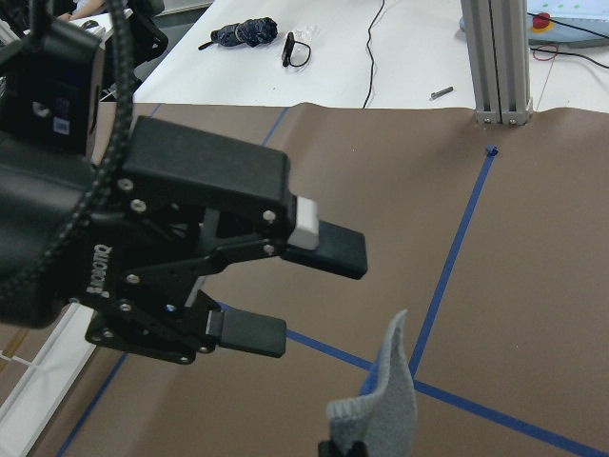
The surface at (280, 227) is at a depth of 0.195 m.
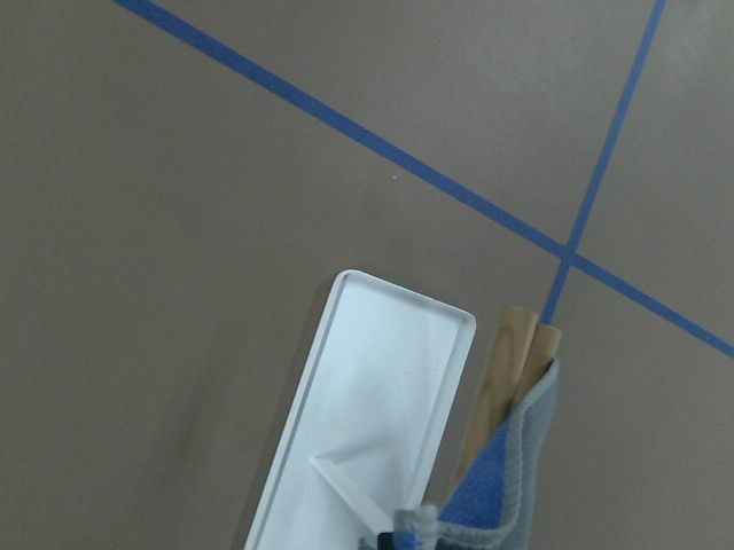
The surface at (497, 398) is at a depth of 0.224 m.
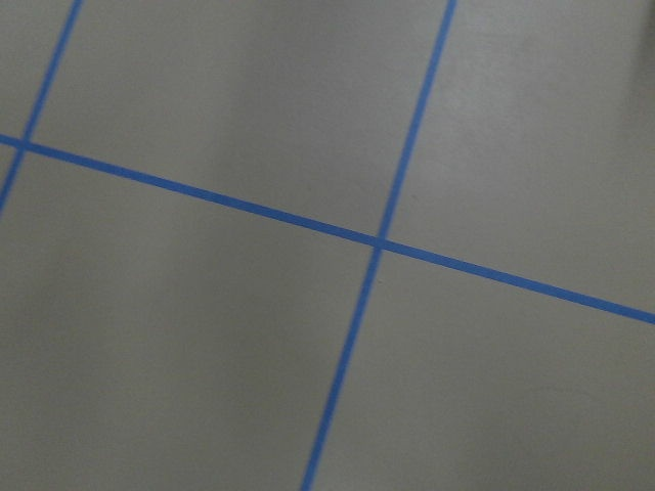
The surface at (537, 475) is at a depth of 0.458 m.
